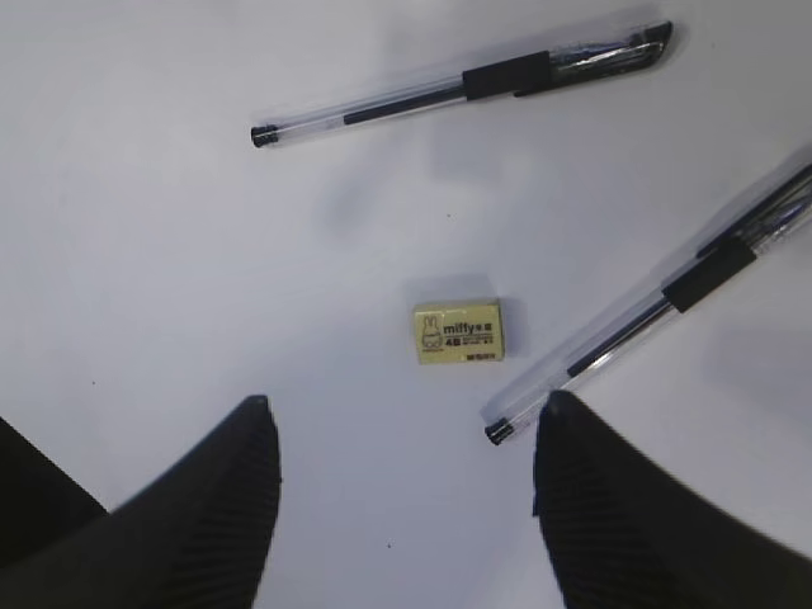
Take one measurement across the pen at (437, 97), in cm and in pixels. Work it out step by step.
Actual size: about 15.0 cm
Edges: (253, 142), (668, 41)
Size in the image = sqrt((668 - 253)^2 + (142 - 41)^2) = 427 px
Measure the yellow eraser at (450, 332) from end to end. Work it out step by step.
Actual size: about 3.2 cm
Edges: (417, 334), (502, 329)
Size in the image = sqrt((502 - 417)^2 + (334 - 329)^2) = 85 px
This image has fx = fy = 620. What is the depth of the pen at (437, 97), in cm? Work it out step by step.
Distance from the camera = focal length * actual size / size in the image = 620 * 15.0 / 427 = 21.8 cm
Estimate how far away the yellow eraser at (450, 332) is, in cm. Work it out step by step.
Distance from the camera = focal length * actual size / size in the image = 620 * 3.2 / 85 = 23.3 cm
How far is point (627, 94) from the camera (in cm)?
21.3
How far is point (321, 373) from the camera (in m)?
0.258
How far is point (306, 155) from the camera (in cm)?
24.3
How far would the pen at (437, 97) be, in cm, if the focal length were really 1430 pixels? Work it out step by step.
Distance from the camera = focal length * actual size / size in the image = 1430 * 15.0 / 427 = 50.2 cm
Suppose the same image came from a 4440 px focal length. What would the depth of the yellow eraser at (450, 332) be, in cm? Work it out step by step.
Distance from the camera = focal length * actual size / size in the image = 4440 * 3.2 / 85 = 167.2 cm
